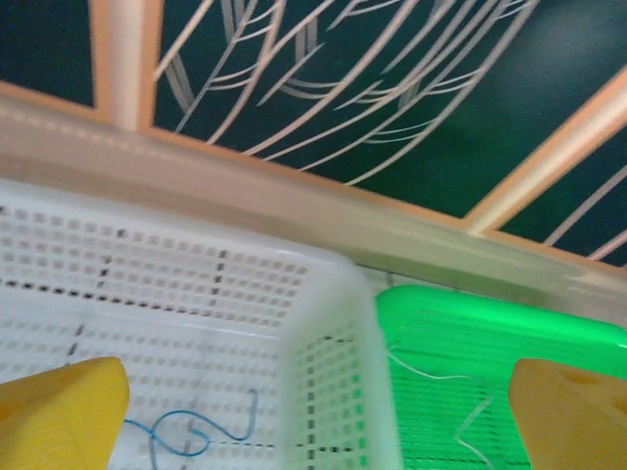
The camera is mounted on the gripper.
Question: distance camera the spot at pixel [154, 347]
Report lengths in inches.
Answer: approx. 12.4 in

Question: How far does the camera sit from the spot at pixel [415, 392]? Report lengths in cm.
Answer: approx. 38.3 cm

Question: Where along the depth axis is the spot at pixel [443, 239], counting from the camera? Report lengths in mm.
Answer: approx. 419 mm

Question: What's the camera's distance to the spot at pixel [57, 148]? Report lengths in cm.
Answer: approx. 32.7 cm

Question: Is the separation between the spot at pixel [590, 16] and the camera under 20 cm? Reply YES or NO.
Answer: NO

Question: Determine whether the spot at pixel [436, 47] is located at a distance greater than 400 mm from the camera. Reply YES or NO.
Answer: NO

